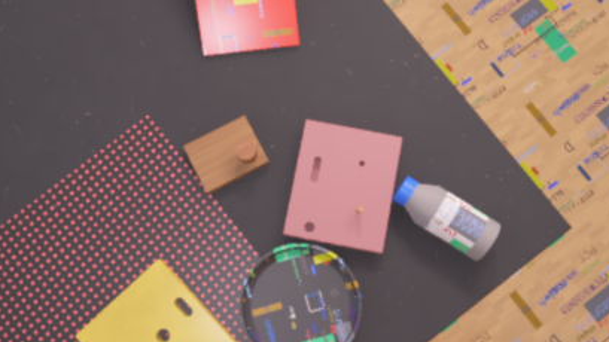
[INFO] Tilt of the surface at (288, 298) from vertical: 90°
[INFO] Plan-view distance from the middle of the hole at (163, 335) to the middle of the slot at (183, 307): 3.6 centimeters
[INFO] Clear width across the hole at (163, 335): 1.5 centimeters
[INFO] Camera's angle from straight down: 11°
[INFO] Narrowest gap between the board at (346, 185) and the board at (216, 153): 3.2 centimeters
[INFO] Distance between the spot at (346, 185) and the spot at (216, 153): 14.7 centimeters
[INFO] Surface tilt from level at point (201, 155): 0°
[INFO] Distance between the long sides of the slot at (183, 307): 1.1 centimeters
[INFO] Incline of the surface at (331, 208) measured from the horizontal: 0°
